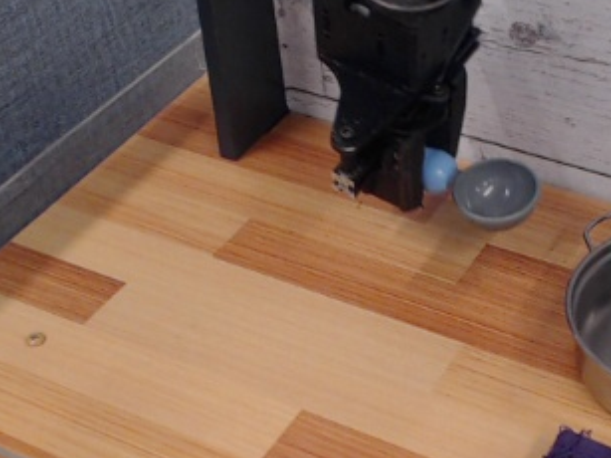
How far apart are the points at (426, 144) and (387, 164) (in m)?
0.052
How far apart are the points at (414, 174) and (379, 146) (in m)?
0.026
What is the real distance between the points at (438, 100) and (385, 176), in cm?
3.9
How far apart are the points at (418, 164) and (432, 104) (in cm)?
3.3
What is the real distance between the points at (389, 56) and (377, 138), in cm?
3.3
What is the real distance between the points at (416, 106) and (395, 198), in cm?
4.3
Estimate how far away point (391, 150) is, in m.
0.479
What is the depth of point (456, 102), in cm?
50.5
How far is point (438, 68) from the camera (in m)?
0.476
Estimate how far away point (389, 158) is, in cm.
48.3
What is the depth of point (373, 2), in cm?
43.4
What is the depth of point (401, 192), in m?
0.500
